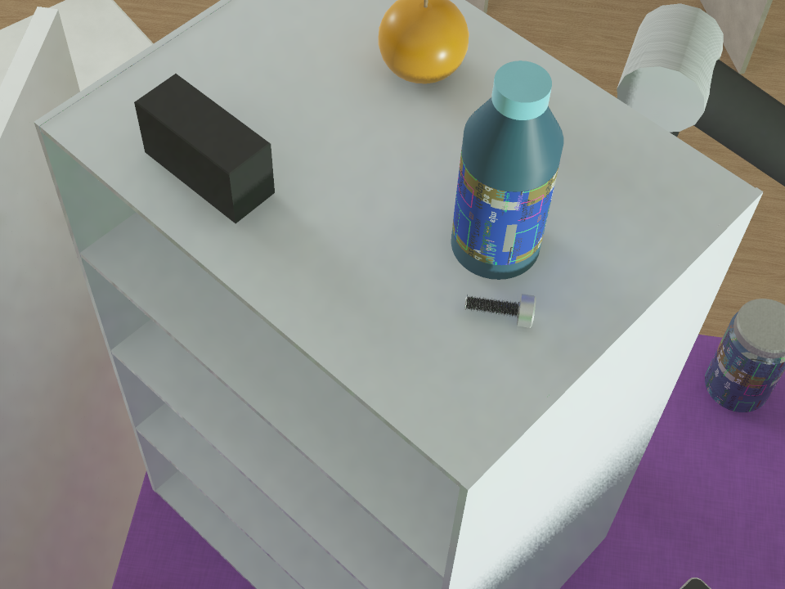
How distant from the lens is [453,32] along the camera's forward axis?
0.76 meters

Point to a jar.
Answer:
(749, 357)

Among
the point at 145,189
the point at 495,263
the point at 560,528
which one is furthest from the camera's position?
the point at 560,528

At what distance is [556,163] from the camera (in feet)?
2.10

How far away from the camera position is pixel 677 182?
2.484 ft

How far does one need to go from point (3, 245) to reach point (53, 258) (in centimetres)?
13.2

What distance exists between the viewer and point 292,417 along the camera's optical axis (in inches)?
31.88

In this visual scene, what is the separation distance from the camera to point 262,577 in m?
1.18

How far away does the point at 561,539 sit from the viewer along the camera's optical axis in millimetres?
994

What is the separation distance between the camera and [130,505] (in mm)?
1622

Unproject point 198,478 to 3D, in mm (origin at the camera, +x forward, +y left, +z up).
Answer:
(1084, 178, -169)

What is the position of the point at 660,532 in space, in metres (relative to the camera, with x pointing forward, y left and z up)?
(1.223, -0.277, -0.246)

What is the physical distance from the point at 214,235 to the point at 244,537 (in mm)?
557

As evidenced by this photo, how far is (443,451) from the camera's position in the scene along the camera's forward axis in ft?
2.11

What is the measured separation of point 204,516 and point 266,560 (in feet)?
0.26

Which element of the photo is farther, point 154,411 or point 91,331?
point 91,331

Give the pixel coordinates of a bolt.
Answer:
[509, 307]

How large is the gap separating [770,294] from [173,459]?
175.1 cm

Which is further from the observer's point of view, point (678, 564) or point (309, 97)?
point (678, 564)
